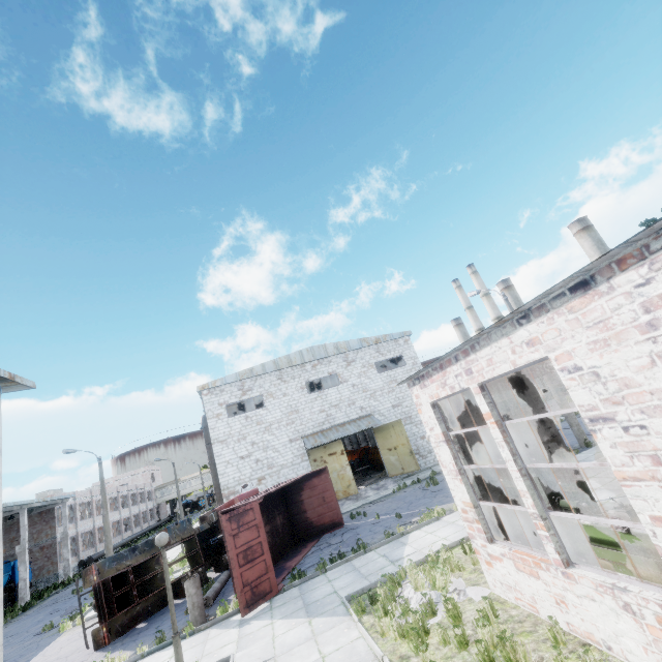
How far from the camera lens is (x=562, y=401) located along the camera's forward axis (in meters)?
17.3

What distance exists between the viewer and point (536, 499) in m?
5.71

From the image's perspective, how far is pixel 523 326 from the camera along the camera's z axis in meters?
5.04

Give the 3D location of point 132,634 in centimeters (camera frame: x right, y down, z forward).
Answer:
(-757, 1161, 1266)

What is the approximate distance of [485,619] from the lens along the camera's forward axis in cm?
638

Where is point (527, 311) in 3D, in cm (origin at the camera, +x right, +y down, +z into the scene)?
(292, -29, 493)

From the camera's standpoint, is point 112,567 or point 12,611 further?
point 12,611

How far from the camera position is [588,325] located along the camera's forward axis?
4148 mm

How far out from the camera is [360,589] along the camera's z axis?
31.1 feet

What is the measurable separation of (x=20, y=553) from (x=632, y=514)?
141 feet

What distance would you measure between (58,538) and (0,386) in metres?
41.1

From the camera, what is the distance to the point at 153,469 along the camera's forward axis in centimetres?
7381

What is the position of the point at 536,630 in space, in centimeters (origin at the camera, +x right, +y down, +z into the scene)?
(365, 533, 589)

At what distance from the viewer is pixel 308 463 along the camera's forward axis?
2503 cm

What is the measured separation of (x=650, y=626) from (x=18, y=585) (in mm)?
46315

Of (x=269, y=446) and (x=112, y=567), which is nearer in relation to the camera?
(x=112, y=567)

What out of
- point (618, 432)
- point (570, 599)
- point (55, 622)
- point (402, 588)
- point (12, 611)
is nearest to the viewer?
point (618, 432)

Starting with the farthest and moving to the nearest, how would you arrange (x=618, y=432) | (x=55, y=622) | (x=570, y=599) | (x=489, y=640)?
(x=55, y=622), (x=489, y=640), (x=570, y=599), (x=618, y=432)

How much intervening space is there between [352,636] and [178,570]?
18.3 metres

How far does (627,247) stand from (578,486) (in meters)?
7.66

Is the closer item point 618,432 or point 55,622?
point 618,432

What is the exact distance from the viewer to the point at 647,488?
3939 millimetres

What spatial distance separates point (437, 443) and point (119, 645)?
45.7 ft
